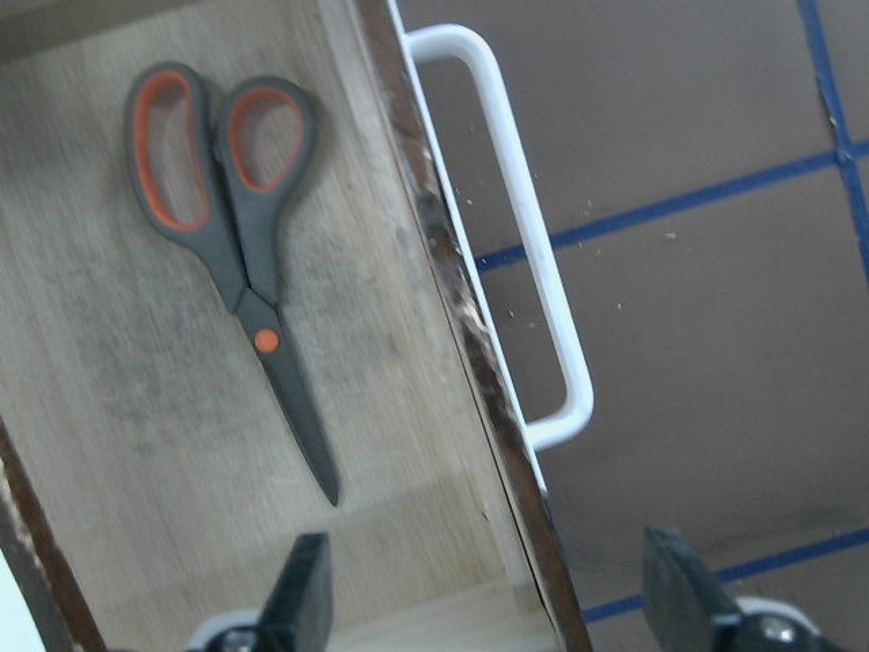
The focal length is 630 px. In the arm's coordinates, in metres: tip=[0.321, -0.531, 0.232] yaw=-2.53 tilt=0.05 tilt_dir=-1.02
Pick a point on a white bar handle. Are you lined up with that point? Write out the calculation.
White bar handle: pixel (439, 41)
Where the gripper would land: (466, 446)
Offset right in the image: about -0.010 m
Offset up in the image: about 0.157 m
Image right, in the arm's axes = (cos(yaw), sin(yaw)) = (cos(-2.53), sin(-2.53)) = (-0.819, -0.574)
Image up, in the arm's axes = (-sin(yaw), cos(yaw)) = (0.574, -0.819)
Move = offset right * image right + offset up * image up = -0.010 * (-0.819, -0.574) + 0.157 * (0.574, -0.819) = (0.098, -0.123) m
New position = tip + move = (0.321, -0.531) + (0.098, -0.123) = (0.419, -0.654) m
Distance to move = sqrt(0.098^2 + (-0.123)^2) = 0.157 m
Lined up (within 0.02 m)? 0.157 >= 0.02, so no
